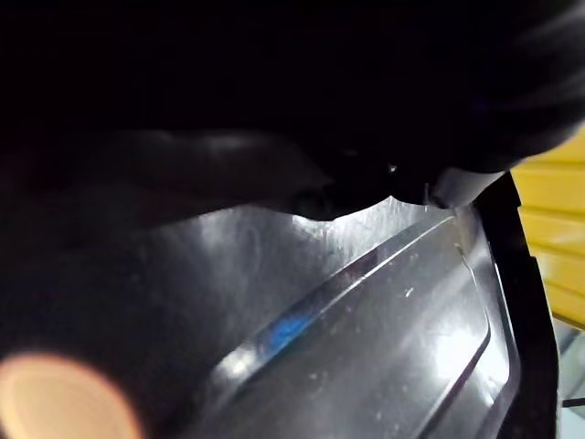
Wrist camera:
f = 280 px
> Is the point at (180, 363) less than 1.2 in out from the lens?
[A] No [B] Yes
[A]
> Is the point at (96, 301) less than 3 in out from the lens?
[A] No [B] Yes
[B]
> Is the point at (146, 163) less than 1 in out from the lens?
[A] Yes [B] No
[B]
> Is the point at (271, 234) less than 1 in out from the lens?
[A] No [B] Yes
[A]
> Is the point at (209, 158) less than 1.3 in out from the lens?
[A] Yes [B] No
[B]
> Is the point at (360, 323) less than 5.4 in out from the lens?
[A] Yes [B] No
[A]
